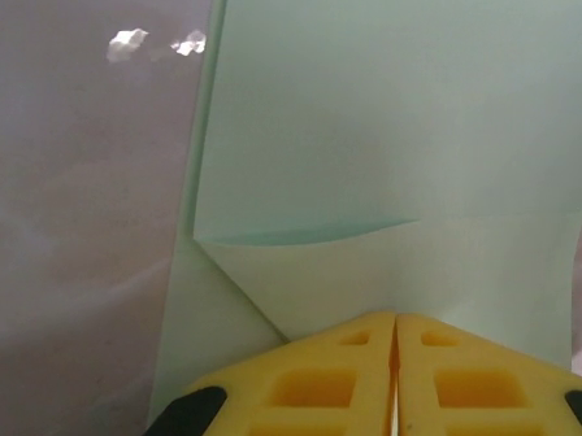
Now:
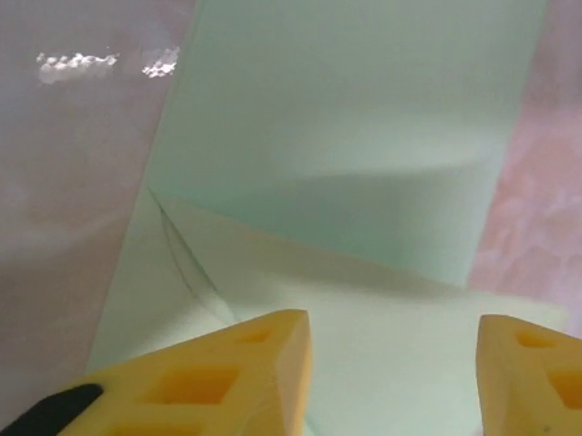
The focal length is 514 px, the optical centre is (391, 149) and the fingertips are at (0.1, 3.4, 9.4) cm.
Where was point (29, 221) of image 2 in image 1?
[58, 281]
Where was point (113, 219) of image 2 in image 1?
[155, 270]
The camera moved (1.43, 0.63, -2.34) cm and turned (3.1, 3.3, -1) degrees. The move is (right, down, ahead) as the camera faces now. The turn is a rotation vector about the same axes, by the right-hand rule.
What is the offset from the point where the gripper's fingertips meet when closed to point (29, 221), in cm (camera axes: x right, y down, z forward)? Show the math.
Match in image 1: (58, 281)
Lens distortion: small
Corrected for the turn = (58, 281) rotated by (-3.1, -3.3, 1) degrees = (6, 311)
Parallax in y = 311 − 221 = 90 px
Pixels from centre = 311 − 149 = 162 px
Depth = (focal length × move down − pixels from centre × move ahead) / parallax = (514 × 0.63 − 162 × (-2.34)) / 90 = (323.82 − (-379.08)) / 90 = 702.9 / 90 = 7.8 cm
Right of the camera = (x − centre x) × depth / focal length = (29 − 391) × 7.8 / 514 = -5.5 cm
Down from the camera = (y − centre y) × depth / focal length = (221 − 149) × 7.8 / 514 = 1.1 cm
From the fingertips = (right, down, depth) − fingertips = (-5.5, 1.1, 7.8) − (0.1, 3.4, 9.4) = (-5.6, -2.3, -1.6) cm
Between the fingers? no
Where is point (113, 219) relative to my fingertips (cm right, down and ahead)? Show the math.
Match in image 1: (155, 270)
Lens distortion: small
Corrected for the turn = (155, 270) rotated by (-3.1, -3.3, 1) degrees = (112, 299)
Parallax in y = 299 − 219 = 80 px
Pixels from centre = 299 − 149 = 150 px
Depth = (focal length × move down − pixels from centre × move ahead) / parallax = (514 × 0.63 − 150 × (-2.34)) / 80 = (323.82 − (-351)) / 80 = 674.82 / 80 = 8.4 cm
Right of the camera = (x − centre x) × depth / focal length = (113 − 391) × 8.4 / 514 = -4.5 cm
Down from the camera = (y − centre y) × depth / focal length = (219 − 149) × 8.4 / 514 = 1.1 cm
From the fingertips = (right, down, depth) − fingertips = (-4.5, 1.1, 8.4) − (0.1, 3.4, 9.4) = (-4.6, -2.3, -1.0) cm
Between the fingers? no
